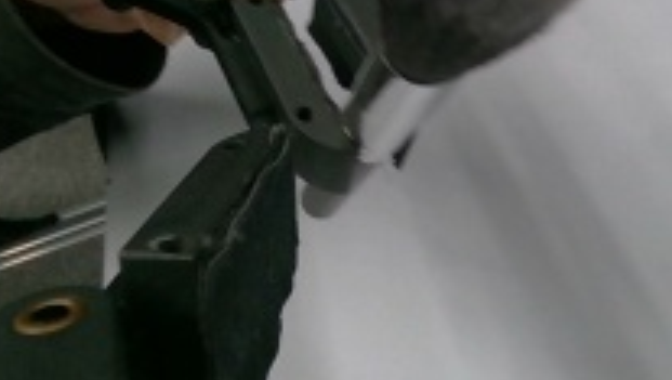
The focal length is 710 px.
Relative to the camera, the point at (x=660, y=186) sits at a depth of 10.0 in.
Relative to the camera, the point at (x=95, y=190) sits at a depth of 53.1 in.
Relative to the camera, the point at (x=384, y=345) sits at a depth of 9.9 in.
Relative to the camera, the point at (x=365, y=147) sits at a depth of 5.5 in.
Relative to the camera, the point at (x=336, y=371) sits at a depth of 9.9 in.
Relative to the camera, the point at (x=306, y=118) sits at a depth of 5.5 in.
